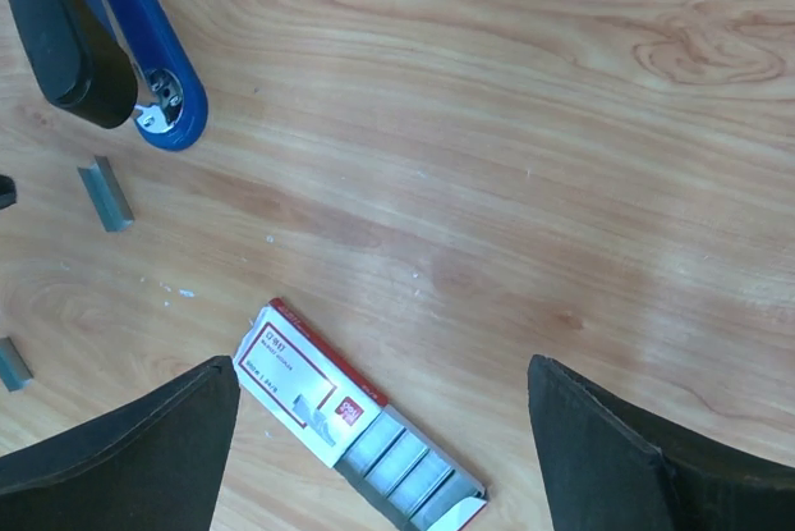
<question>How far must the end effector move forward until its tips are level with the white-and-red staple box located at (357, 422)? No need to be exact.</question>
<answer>1in.</answer>
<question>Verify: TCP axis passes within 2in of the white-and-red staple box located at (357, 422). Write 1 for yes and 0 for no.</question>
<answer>0</answer>
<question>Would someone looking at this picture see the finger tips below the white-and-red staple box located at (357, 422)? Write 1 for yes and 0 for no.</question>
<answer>0.</answer>
